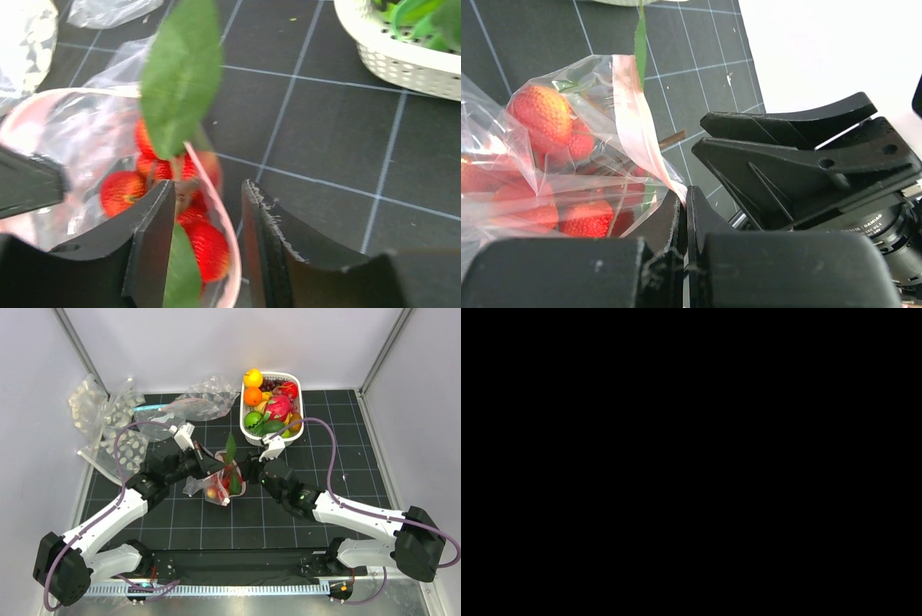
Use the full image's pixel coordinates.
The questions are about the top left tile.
Measure the gap from the fingertips to the strawberries at (199, 243). Tell me briefly.
The distance separating the strawberries at (199, 243) from the fingertips is 2.4 inches.
